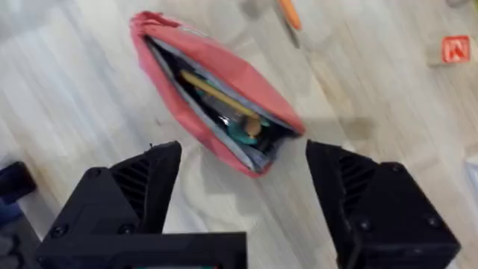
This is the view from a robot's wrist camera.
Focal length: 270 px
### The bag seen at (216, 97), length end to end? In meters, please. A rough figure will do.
0.21m.

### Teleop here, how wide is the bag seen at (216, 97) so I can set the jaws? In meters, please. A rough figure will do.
0.09m.

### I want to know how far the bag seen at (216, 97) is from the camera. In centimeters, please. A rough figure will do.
33cm.

